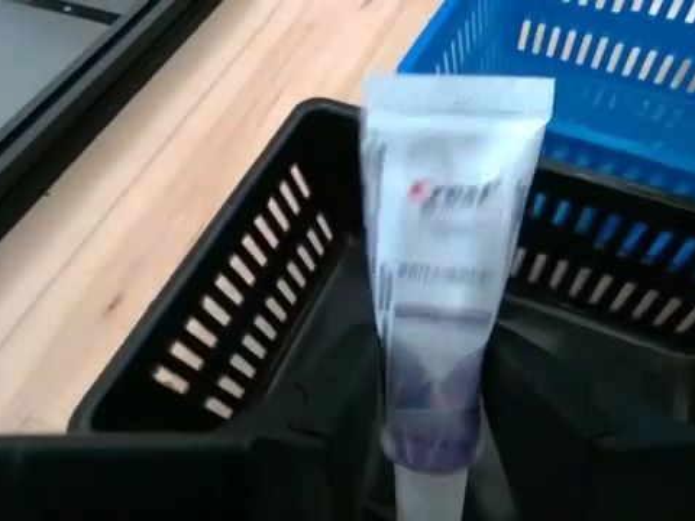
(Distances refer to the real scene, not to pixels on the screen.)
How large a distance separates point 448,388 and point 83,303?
0.468ft

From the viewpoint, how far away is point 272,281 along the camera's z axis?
0.142 metres

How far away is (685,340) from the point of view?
0.133 m

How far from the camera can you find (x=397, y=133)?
0.081 m

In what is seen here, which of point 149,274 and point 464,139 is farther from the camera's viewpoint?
point 149,274

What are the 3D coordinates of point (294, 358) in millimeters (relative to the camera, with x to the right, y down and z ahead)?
(-16, 31, 151)

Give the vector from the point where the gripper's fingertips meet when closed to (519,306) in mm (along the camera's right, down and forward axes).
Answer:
(37, -5, 42)

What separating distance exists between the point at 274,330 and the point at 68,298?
0.269 feet

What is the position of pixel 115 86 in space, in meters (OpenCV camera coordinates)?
(-0.109, -0.082, 0.231)

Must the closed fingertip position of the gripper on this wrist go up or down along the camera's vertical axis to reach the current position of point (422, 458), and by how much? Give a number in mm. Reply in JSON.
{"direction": "down", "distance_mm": 20}

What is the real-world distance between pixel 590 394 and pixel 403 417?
39mm

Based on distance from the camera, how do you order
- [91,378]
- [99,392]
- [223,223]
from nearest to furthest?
[99,392]
[223,223]
[91,378]

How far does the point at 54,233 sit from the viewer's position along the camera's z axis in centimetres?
19.3

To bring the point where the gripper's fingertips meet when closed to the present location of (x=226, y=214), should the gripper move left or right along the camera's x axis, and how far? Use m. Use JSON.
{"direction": "left", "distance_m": 0.050}

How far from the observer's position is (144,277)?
17.8 cm

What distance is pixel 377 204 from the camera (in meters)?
0.087

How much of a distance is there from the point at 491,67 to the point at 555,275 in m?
0.108

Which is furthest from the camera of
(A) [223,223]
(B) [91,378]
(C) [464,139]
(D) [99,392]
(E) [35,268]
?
(E) [35,268]

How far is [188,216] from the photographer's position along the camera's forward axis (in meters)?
0.190

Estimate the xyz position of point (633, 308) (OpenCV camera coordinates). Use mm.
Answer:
(87, 15, 135)

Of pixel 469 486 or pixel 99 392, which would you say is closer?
pixel 99 392

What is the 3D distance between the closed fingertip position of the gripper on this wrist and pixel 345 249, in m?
0.068

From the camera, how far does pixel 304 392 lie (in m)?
0.072

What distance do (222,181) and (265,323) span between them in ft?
0.244

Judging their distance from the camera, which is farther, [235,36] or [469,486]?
[235,36]

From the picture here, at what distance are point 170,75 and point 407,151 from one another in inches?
7.79

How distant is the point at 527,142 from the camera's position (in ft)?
0.250
